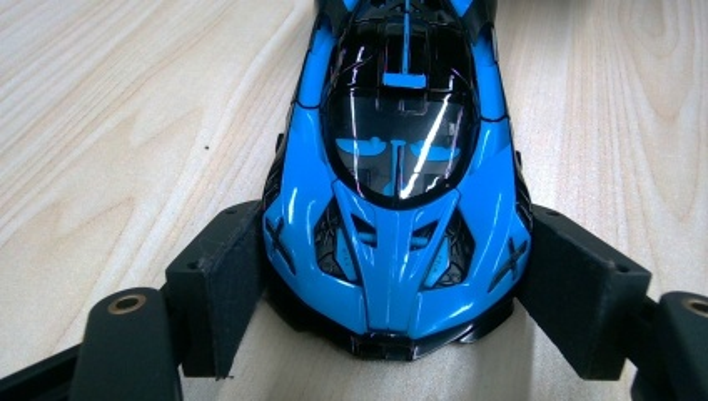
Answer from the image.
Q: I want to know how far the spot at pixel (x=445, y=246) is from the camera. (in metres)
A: 0.080 metres.
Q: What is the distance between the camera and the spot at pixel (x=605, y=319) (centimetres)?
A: 6.2 centimetres.
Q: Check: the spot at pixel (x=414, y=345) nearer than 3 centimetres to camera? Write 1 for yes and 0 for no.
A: 0
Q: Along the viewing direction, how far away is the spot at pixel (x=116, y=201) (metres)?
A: 0.117 metres.
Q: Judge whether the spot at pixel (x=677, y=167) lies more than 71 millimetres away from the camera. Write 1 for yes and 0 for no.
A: 1
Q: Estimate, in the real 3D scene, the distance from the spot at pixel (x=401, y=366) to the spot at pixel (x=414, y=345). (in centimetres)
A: 2.2 centimetres.
